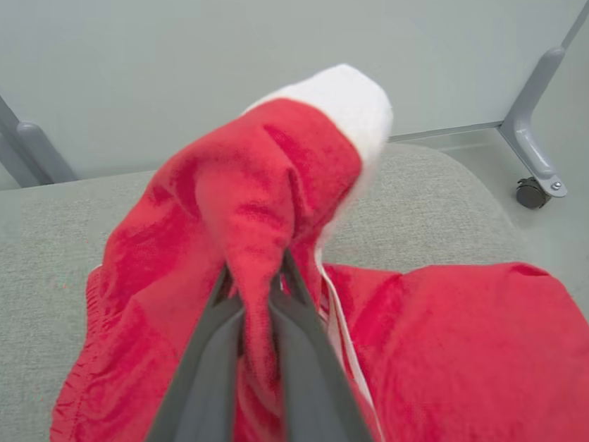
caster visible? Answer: Yes
